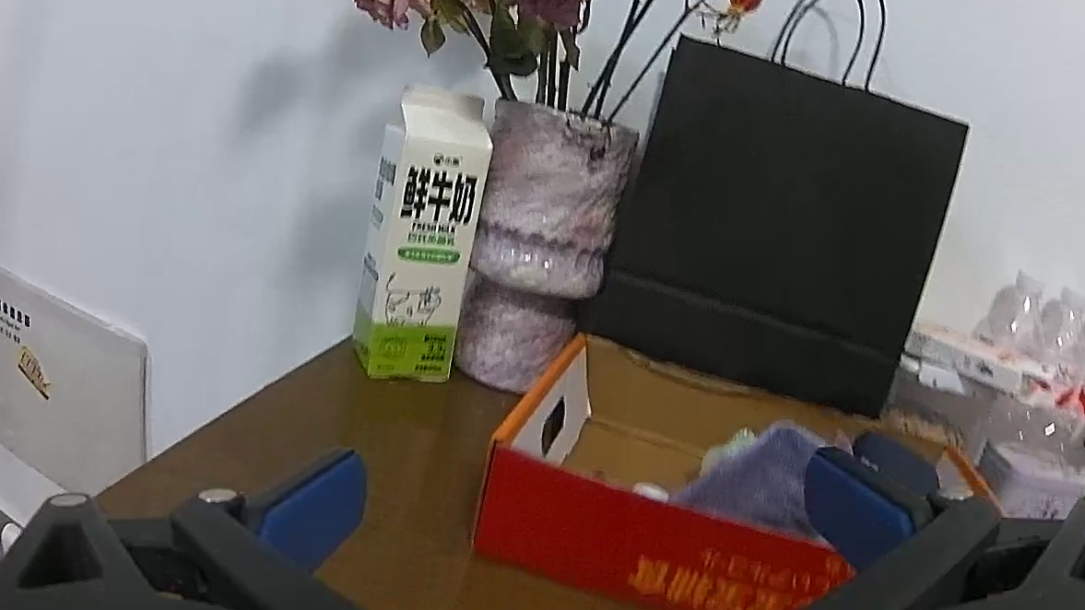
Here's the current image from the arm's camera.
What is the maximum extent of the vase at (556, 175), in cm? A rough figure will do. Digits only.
24
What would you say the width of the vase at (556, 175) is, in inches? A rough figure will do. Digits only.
4
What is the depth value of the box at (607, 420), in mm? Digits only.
561
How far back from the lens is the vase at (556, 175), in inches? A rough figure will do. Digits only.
21
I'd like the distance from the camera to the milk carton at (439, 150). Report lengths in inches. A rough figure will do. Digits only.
20
